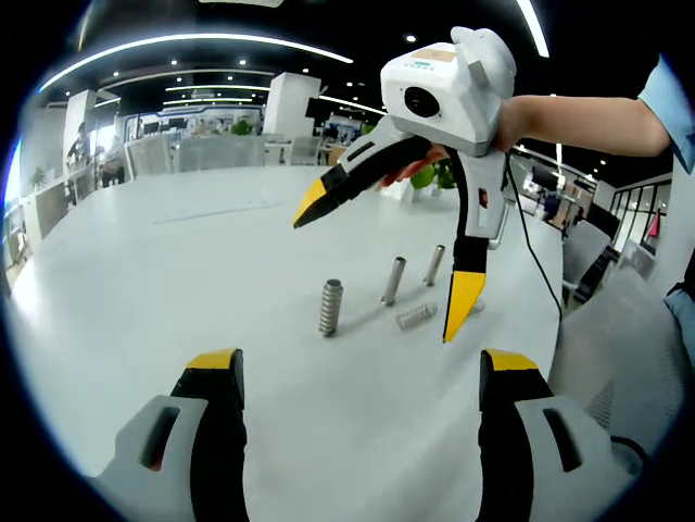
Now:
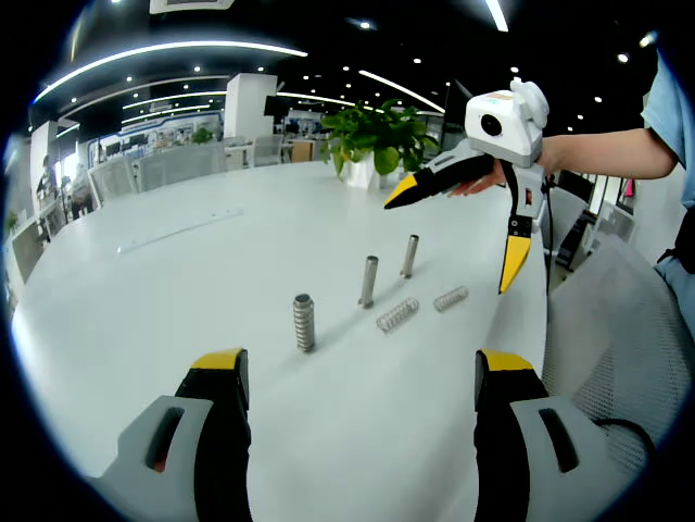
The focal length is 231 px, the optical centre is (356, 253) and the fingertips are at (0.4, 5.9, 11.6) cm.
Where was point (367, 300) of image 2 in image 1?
[390, 299]
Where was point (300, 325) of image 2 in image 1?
[326, 308]
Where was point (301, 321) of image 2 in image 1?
[328, 304]
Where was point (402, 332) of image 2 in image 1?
[418, 333]
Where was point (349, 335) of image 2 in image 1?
[368, 327]
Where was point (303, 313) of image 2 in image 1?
[332, 297]
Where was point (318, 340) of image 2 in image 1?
[339, 328]
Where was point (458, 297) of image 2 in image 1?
[475, 309]
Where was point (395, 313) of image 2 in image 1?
[415, 314]
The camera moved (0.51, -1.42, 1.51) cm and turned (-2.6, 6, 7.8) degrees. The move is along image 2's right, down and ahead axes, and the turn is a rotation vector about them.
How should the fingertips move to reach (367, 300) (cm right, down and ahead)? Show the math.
Same point in image 1: (390, 299)
Lens distortion: small
With the camera's turn undone = (390, 299) rotated by (2.6, -6, -7.8) degrees = (371, 284)
Disparity in y = 284 - 300 = -16 px
Pixels from centre = 284 - 253 = 31 px
Depth = (focal length * move down - pixels from centre * move ahead) / disparity = (231 * (-1.42) - 31 * 1.51) / (-16) = (-328.02 - 46.81) / (-16) = -374.83 / (-16) = 23.4 cm
Right of the camera = (x - centre x) * depth / focal length = (367 - 356) * 23.4 / 231 = 1.1 cm
Down from the camera = (y - centre y) * depth / focal length = (300 - 253) * 23.4 / 231 = 4.8 cm
From the fingertips = (right, down, depth) - fingertips = (1.1, 4.8, 23.4) - (0.4, 5.9, 11.6) = (0.7, -1.1, 11.8) cm
Between the fingers? no
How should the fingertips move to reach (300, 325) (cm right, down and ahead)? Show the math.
Same point in image 1: (326, 308)
Lens distortion: too large to triangulate
Depth by eye: about 16.5 cm
Right of the camera: about -4.3 cm
Down from the camera: about 5.5 cm
From the fingertips = (right, down, depth) - fingertips = (-4.3, 5.5, 16.5) - (0.4, 5.9, 11.6) = (-4.7, -0.4, 4.9) cm
Between the fingers? no
